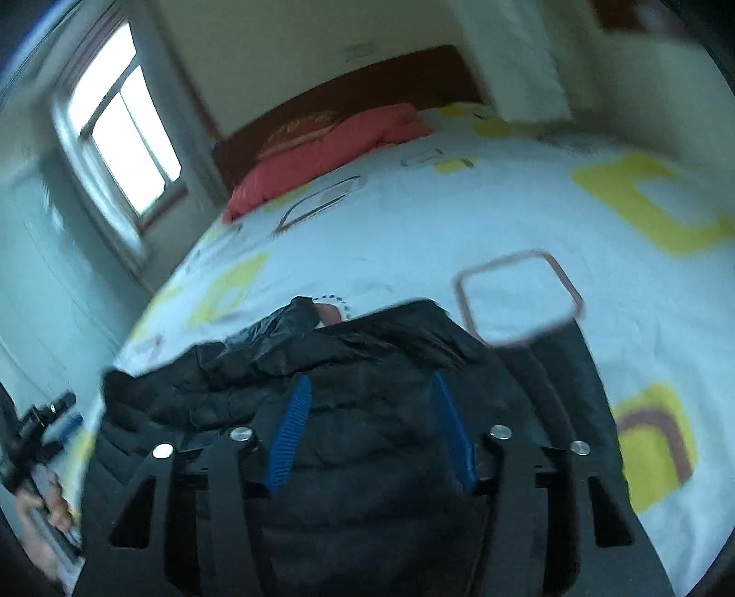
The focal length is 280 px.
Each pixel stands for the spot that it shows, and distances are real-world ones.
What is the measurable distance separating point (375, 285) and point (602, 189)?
0.35 m

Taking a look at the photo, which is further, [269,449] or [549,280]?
[549,280]

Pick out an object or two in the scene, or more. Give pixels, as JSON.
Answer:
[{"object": "window", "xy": [123, 123]}]

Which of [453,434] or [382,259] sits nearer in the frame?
[453,434]

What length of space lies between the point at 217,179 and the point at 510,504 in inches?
71.90

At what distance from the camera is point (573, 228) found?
0.25 m

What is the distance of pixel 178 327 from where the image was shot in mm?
511

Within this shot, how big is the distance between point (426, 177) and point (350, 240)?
0.22 metres

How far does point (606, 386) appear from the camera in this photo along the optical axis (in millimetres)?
135

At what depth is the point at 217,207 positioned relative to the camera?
4.684ft

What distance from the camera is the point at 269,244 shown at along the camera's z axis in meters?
0.59

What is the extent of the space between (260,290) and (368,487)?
37.5cm

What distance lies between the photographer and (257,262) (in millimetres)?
545

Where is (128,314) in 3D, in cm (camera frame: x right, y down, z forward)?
(-203.9, 5.4, 172.1)

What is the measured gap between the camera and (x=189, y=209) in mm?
1555

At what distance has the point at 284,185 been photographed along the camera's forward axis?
967mm

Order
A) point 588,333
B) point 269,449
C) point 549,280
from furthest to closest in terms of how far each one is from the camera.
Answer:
point 549,280 → point 588,333 → point 269,449

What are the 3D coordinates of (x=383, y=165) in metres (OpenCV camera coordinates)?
(0.030, -0.387, 0.699)
